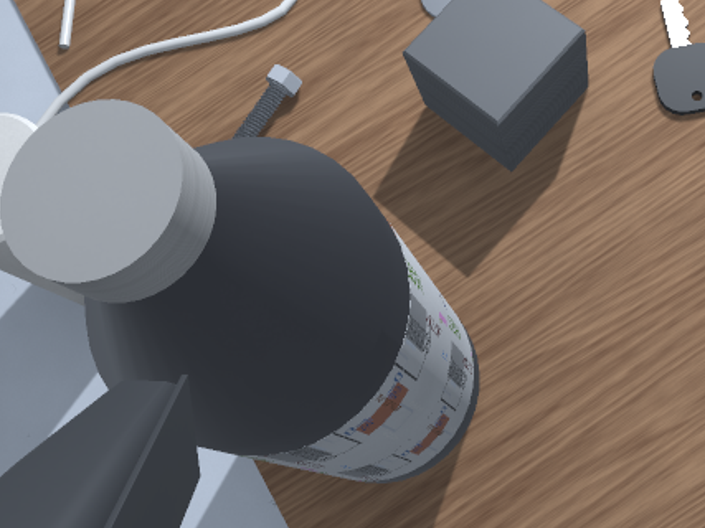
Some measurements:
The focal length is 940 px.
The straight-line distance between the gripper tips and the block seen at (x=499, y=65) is 20.6 centimeters.
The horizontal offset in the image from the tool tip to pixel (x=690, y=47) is 8.1 centimeters to the right.
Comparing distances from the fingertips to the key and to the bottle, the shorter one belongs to the bottle.
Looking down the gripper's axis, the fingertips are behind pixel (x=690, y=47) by 24.4 centimeters.
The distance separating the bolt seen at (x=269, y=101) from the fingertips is 26.1 centimeters.
